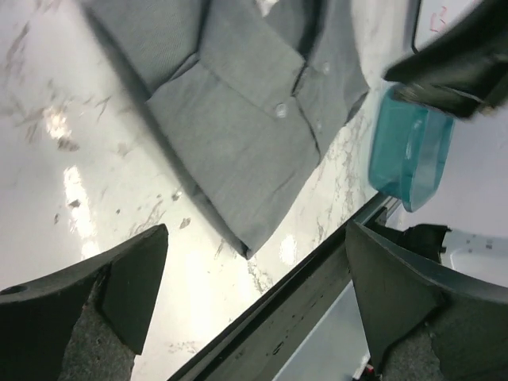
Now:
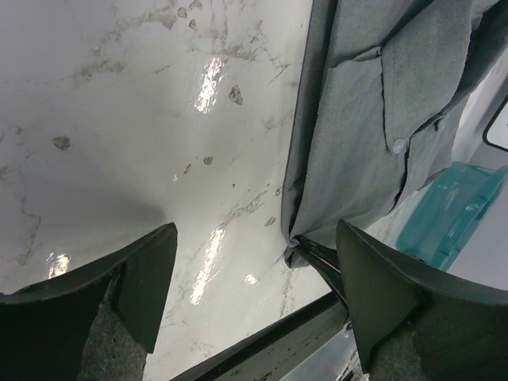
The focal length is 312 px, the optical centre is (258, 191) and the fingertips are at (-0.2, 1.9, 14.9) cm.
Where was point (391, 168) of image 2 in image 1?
[292, 129]
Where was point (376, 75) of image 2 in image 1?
[205, 76]
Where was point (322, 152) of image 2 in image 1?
[193, 158]
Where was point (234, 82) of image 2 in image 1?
[57, 137]
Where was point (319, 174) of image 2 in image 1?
[205, 173]
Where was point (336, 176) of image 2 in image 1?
[231, 165]
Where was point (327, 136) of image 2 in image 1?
[187, 146]
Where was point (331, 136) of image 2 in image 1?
[191, 143]
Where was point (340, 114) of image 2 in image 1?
[185, 125]
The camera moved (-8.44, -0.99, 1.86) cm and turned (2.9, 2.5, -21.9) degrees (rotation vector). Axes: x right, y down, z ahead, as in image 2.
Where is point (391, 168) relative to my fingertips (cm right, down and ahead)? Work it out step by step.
Match in image 1: (292, 129)
Lens distortion: small
Without the rotation = (292, 129) rotated by (-2.9, -2.5, 21.9) degrees = (296, 159)
Parallax in x = 296 − 391 = -95 px
Pixels from centre = 296 − 258 = 38 px
Depth = (focal length × move right − pixels from centre × move ahead) / parallax = (312 × (-8.44) − 38 × 1.86) / (-95) = (-2633.28 − 70.68) / (-95) = -2703.96 / (-95) = 28.5 cm
Right of the camera = (x − centre x) × depth / focal length = (391 − 258) × 28.5 / 312 = 12.1 cm
Down from the camera = (y − centre y) × depth / focal length = (168 − 191) × 28.5 / 312 = -2.1 cm
From the fingertips = (right, down, depth) − fingertips = (12.1, -2.1, 28.5) − (-0.2, 1.9, 14.9) = (12.3, -4.0, 13.6) cm
Between the fingers? no
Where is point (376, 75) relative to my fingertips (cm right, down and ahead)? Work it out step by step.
Match in image 1: (205, 76)
Lens distortion: small
Without the rotation = (205, 76) rotated by (-2.9, -2.5, 21.9) degrees = (236, 79)
Parallax in x = 236 − 376 = -140 px
Pixels from centre = 236 − 258 = -22 px
Depth = (focal length × move right − pixels from centre × move ahead) / parallax = (312 × (-8.44) − (-22) × 1.86) / (-140) = (-2633.28 − (-40.92)) / (-140) = -2592.36 / (-140) = 18.5 cm
Right of the camera ≈ 7.1 cm
Down from the camera ≈ -7.0 cm
From the fingertips = (right, down, depth) − fingertips = (7.1, -7.0, 18.5) − (-0.2, 1.9, 14.9) = (7.3, -8.9, 3.6) cm
Between the fingers? no
